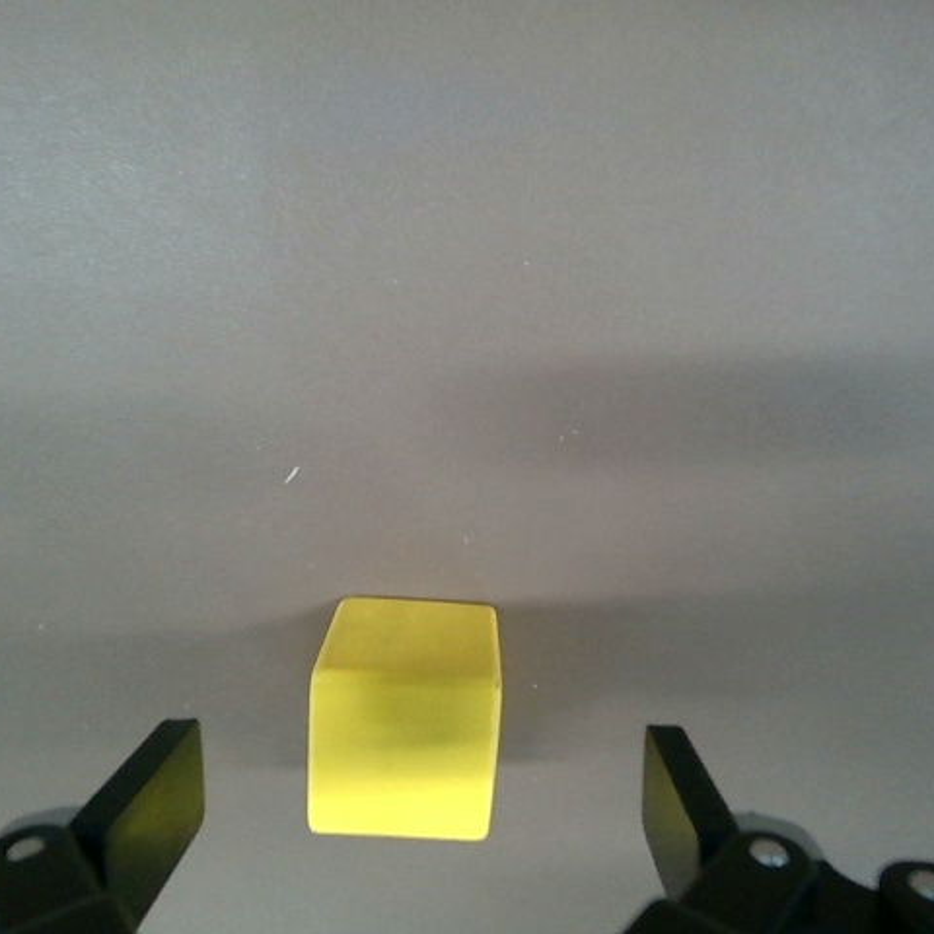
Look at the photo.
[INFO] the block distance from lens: 19.7 cm
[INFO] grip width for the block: 5.0 cm
